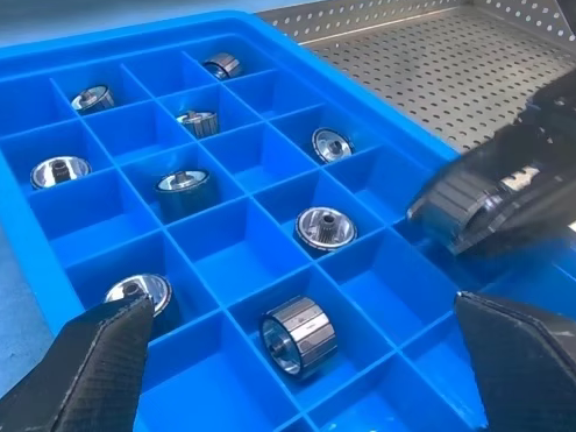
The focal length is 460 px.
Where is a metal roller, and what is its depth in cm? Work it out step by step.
Location: (298, 337)
Endpoints: (278, 306), (318, 366)
Span in pixels = sqrt((318 - 278)**2 + (366 - 306)**2) = 72 px
Real span ~ 3.2 cm
Depth = focal length * real span / span in pixels = 460 * 3.2 / 72 = 20.4 cm
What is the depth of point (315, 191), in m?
0.28
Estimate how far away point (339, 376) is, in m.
0.22
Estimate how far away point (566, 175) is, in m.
0.18
